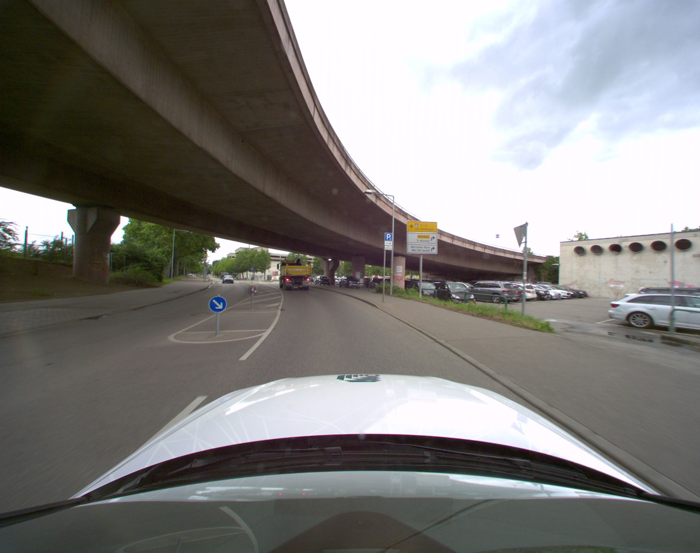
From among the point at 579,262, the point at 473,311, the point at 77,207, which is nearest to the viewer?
the point at 473,311

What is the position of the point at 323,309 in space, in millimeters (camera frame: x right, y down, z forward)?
(-1429, 1550, 11904)

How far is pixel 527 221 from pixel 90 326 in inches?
551

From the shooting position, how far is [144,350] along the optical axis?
5.51 meters

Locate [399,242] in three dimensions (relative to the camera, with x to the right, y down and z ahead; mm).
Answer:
(5869, -4266, 34402)

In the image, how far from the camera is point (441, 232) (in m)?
33.8

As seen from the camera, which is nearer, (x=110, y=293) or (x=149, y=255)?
(x=110, y=293)

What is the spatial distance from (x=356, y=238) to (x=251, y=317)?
18.9 m

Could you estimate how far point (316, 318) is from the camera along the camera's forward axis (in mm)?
9391

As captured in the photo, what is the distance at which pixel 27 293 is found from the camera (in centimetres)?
1413

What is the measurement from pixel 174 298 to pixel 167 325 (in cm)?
1111

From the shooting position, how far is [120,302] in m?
13.5

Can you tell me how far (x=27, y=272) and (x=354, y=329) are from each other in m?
24.2

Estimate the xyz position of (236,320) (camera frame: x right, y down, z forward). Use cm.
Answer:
(-408, 155, 906)

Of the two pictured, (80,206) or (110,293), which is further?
(80,206)

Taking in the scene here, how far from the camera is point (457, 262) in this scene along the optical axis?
4381 centimetres

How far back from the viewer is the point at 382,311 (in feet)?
36.1

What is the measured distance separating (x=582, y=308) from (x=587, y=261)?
18083 mm

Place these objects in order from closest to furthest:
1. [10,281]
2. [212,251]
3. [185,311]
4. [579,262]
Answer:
[185,311] → [10,281] → [579,262] → [212,251]

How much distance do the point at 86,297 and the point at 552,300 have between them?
34.7 m

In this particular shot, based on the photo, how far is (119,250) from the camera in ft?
88.2

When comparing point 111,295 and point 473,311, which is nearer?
point 473,311

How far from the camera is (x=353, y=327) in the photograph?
7.69 meters
